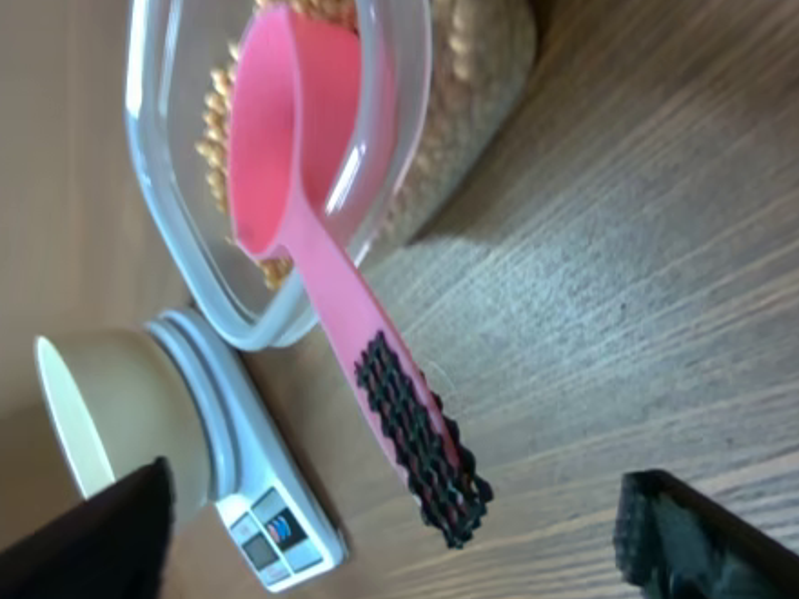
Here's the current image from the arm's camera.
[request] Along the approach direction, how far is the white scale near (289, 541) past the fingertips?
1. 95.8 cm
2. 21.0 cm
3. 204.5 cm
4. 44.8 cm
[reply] 2. 21.0 cm
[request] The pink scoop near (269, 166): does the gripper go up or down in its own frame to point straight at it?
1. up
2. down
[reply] 1. up
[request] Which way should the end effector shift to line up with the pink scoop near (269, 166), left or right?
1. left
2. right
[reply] 1. left
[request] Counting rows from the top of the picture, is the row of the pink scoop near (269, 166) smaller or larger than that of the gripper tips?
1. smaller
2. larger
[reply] 1. smaller
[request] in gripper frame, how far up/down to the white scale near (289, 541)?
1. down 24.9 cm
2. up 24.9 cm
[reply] 1. down 24.9 cm
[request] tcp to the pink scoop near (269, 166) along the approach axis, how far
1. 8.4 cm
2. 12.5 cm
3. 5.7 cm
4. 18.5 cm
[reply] 2. 12.5 cm
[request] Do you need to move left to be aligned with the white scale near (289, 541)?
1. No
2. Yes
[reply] 2. Yes
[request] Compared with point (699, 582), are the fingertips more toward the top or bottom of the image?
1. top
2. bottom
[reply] 1. top
